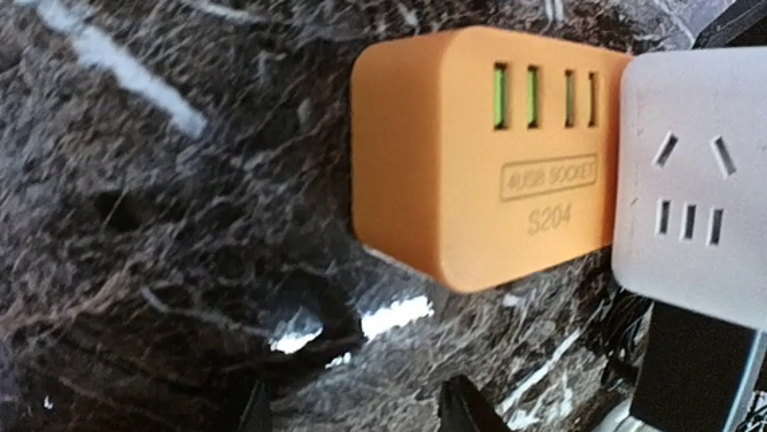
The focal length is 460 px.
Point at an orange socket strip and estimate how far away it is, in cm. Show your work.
Position in the image: (484, 128)
Endpoints: (467, 292), (495, 30)
Size in pixels = √((495 − 467)² + (292 − 30)²) = 263 px
Actual size ≈ 4.8 cm
Distance = focal length × actual size ÷ size in pixels = 460 × 4.8 ÷ 263 = 8.4 cm
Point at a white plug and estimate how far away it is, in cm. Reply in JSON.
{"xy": [701, 240], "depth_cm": 7.4}
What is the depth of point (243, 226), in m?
0.092
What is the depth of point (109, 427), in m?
0.080
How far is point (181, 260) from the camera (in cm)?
8.6
